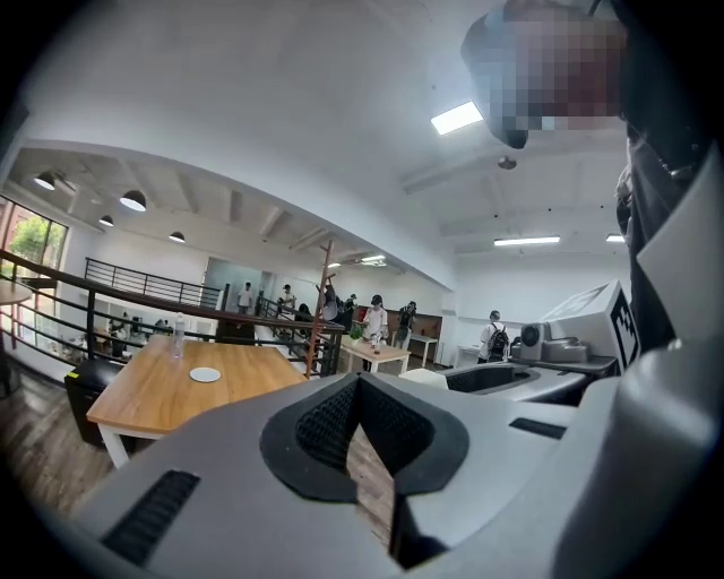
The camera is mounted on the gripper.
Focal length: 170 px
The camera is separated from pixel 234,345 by 114.6 centimeters.
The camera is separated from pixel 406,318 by 433.6 centimeters.
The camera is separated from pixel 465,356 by 356.8 centimeters.
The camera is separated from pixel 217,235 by 497.2 centimeters.
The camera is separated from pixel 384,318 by 296.3 centimeters.
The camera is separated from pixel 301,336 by 301.9 centimeters.
